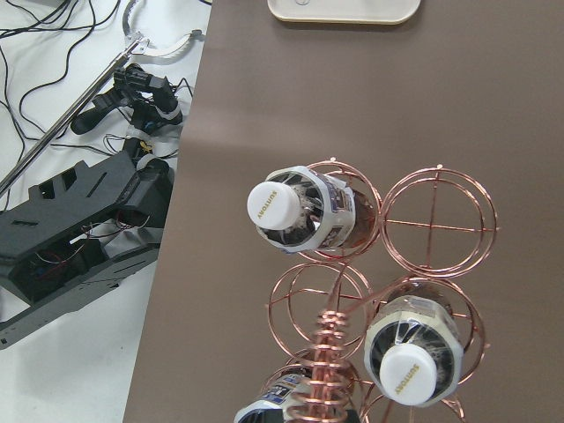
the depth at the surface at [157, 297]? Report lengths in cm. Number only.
62.5
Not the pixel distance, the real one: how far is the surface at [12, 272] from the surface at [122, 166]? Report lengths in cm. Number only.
21.7
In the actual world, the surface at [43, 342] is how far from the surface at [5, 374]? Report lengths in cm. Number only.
10.6
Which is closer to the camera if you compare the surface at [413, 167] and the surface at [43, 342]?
surface at [413, 167]
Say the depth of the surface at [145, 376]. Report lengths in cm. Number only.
61.9
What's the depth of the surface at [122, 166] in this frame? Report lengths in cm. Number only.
64.8
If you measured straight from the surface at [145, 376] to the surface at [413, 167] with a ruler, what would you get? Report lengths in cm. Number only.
49.8
